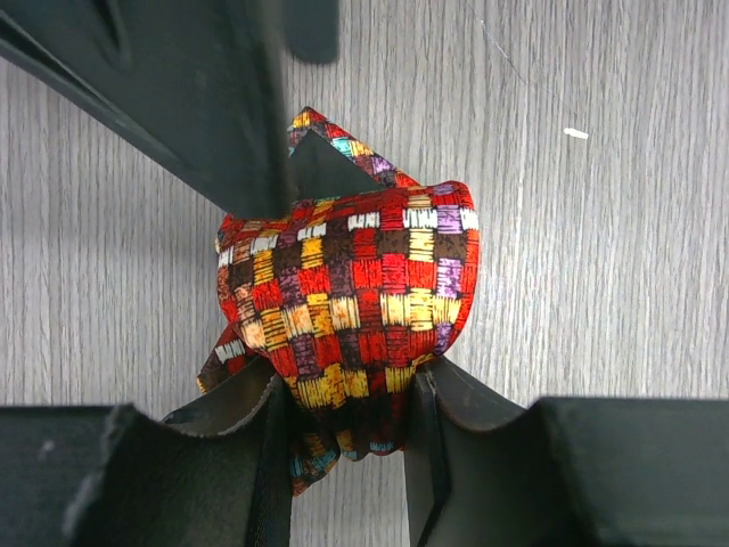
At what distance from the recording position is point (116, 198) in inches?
6.20

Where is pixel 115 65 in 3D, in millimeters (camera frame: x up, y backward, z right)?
(32, -68, -38)

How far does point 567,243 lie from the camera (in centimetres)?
15.9

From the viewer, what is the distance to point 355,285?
0.317 ft

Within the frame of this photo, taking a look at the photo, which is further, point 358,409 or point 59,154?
point 59,154

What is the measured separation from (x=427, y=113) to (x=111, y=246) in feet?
0.400

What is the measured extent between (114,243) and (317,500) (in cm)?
11.8

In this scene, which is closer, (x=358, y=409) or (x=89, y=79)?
(x=89, y=79)

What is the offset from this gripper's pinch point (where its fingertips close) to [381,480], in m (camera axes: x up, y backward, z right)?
(-0.056, -0.012, 0.009)

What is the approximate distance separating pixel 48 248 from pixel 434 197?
0.140 metres

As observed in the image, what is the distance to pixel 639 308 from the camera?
0.525 feet

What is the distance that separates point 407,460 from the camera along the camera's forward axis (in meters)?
0.124

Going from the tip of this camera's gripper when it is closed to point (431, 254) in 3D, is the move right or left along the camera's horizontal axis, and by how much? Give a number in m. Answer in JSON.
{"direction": "right", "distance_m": 0.018}

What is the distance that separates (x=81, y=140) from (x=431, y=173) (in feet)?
0.408

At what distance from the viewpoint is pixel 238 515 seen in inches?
2.57

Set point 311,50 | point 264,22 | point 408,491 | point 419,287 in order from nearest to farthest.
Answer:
1. point 264,22
2. point 419,287
3. point 408,491
4. point 311,50

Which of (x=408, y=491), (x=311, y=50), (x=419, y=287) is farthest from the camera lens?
(x=311, y=50)

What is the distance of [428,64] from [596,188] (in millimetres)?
74

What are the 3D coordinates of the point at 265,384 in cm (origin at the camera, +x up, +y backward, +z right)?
(-2.2, -9.2, -2.1)

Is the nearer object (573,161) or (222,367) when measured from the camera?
(222,367)

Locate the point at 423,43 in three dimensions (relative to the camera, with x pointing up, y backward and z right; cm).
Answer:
(8.1, -15.6, 2.0)

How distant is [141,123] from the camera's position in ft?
0.244

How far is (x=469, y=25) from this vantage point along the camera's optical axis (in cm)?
15.6

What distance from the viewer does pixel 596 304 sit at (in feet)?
0.525

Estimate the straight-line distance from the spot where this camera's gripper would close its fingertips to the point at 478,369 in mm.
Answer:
48

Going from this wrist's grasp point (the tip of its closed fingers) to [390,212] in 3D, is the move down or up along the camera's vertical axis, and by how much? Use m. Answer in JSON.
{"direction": "up", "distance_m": 0.033}

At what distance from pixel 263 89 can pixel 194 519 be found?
2.36 inches
